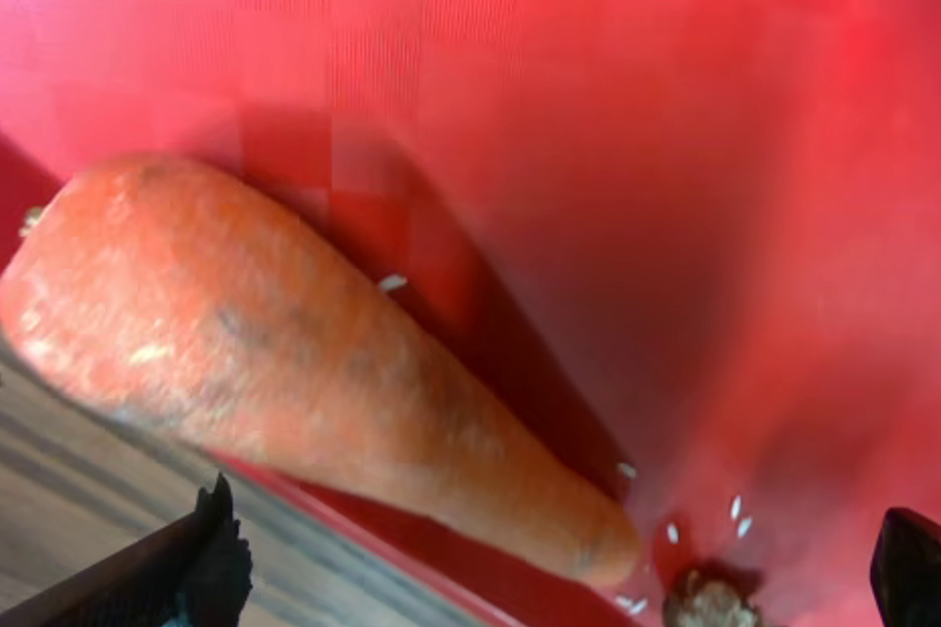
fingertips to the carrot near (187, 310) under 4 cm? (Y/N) N.
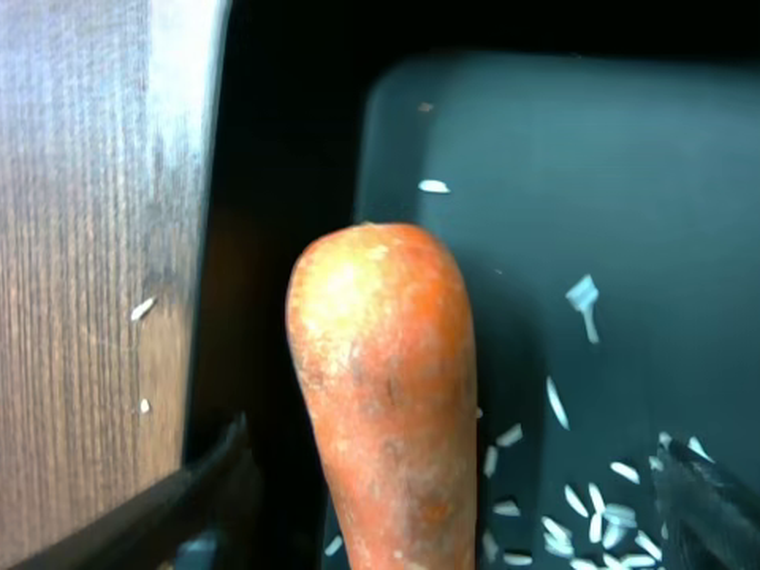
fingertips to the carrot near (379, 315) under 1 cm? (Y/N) N.
